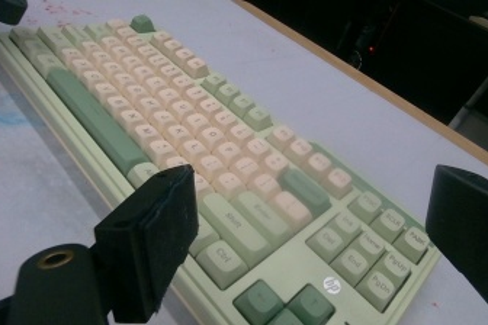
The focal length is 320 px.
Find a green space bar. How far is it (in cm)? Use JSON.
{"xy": [125, 155], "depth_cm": 19.3}
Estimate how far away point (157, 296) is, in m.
0.07
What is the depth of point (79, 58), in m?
0.26
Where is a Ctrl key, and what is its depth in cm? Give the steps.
Position in the image: (222, 264)
Opposite edges: (207, 246), (234, 279)
Size in the image = √((234 - 207)² + (279 - 246)²) = 43 px
True size ≈ 2.2 cm
Depth = focal length × true size / size in the image = 320 × 2.2 / 43 = 16.4 cm
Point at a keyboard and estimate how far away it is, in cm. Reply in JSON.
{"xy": [301, 274], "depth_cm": 17.4}
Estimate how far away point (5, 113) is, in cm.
22.6
